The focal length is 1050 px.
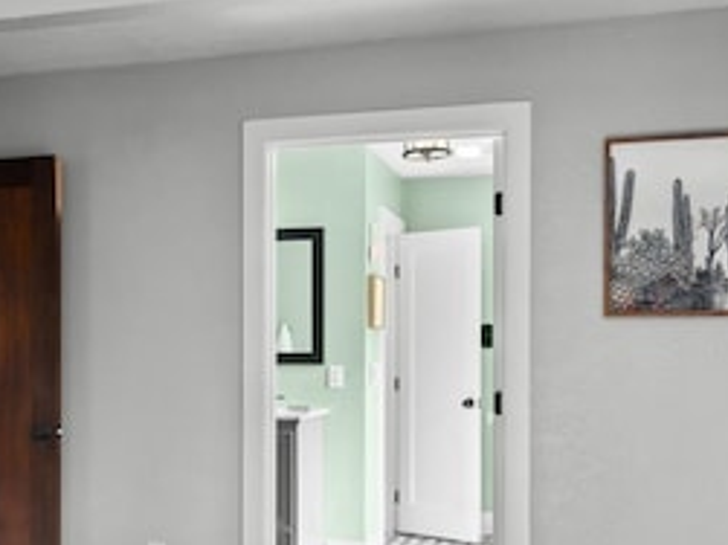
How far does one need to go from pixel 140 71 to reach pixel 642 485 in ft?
8.67

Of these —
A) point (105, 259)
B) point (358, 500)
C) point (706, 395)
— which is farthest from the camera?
point (358, 500)

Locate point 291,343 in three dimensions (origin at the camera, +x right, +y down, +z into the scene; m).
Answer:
(-0.43, 0.42, 6.13)

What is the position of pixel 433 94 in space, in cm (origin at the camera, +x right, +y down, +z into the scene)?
(26, -68, 416)

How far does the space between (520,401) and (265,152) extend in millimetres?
1447

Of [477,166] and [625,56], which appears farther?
[477,166]

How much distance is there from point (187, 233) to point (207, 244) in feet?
0.35

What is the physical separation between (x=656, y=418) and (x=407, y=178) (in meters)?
3.86

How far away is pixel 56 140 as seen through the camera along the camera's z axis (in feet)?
15.1

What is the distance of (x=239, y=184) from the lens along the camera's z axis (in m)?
4.37

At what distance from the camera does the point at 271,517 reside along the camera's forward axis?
4.22 metres

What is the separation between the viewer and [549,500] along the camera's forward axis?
153 inches

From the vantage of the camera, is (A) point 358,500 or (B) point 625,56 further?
(A) point 358,500

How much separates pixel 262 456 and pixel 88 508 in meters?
0.84

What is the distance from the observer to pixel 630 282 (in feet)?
12.7

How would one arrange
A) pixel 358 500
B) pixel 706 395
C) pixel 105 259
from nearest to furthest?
pixel 706 395
pixel 105 259
pixel 358 500

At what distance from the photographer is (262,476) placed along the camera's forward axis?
4.21 m

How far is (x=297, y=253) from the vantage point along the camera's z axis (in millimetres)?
6174

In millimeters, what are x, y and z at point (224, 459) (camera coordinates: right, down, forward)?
(-579, 777, 4269)

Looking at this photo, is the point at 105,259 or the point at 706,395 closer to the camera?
the point at 706,395

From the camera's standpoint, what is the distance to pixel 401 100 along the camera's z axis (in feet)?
13.8

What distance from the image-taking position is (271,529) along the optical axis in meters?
4.22

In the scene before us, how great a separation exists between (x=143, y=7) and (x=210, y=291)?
1.43 metres
